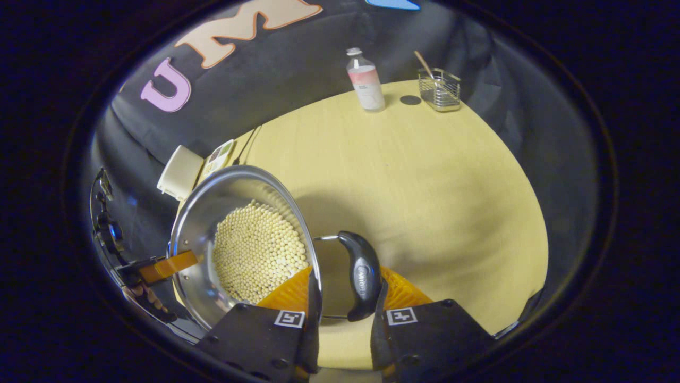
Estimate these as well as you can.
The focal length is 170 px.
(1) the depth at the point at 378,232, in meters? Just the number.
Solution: 0.239
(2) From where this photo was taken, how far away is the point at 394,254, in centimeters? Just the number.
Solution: 21.7
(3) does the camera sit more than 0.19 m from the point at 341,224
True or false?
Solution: true
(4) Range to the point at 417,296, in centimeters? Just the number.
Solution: 7.9
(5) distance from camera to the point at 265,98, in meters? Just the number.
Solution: 0.419
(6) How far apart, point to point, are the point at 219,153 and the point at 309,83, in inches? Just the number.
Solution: 16.6
